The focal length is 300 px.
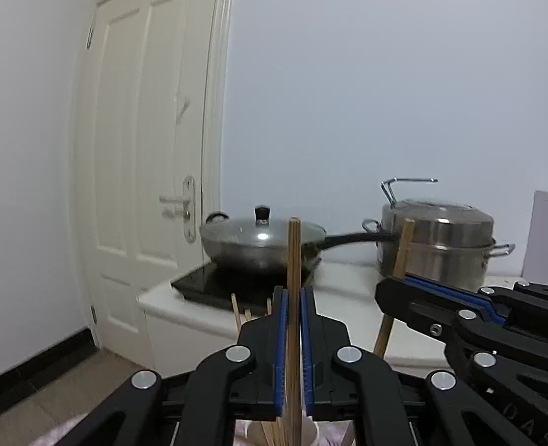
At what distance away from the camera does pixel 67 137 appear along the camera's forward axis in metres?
1.31

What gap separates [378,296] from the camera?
133 mm

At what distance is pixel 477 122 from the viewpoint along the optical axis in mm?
743

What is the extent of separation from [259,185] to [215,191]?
0.17 meters

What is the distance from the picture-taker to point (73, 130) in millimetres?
1309

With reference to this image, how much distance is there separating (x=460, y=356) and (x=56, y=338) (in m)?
1.89

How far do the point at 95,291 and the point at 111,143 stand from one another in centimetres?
80.0

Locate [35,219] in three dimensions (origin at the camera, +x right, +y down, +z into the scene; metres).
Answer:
(-1.220, -0.012, 1.195)

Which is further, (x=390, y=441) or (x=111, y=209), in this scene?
(x=111, y=209)

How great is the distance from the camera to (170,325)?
0.60m

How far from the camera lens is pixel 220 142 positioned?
3.387ft

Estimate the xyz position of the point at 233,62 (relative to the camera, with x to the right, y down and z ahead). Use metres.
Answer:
(-0.150, -0.568, 0.969)

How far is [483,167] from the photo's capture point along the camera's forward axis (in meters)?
0.76

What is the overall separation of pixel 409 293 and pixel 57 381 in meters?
1.78

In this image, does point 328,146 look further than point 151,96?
No

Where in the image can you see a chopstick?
[294, 290]

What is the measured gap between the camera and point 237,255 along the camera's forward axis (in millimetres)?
648

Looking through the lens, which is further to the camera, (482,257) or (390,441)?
(482,257)
